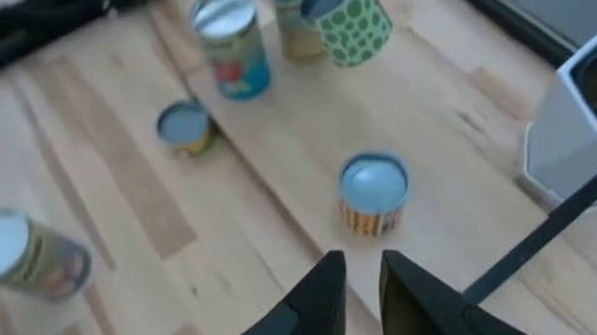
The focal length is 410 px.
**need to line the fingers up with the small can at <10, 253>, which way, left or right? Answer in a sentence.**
The small can at <10, 253> lies to the gripper's left.

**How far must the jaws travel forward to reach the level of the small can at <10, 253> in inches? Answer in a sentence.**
Looking down the gripper's axis, the fingertips are behind the small can at <10, 253> by 8.8in.

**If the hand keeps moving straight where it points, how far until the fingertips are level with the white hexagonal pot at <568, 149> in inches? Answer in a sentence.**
Looking down the gripper's axis, the fingertips are behind the white hexagonal pot by 10.6in.

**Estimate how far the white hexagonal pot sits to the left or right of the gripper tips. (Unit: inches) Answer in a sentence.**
Taken left-right from the claw, the white hexagonal pot is located 8.4in to the right.

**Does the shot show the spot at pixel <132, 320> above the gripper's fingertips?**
No.

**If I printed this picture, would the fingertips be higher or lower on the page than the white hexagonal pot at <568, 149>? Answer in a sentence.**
In the picture, the fingertips appear lower than the white hexagonal pot at <568, 149>.

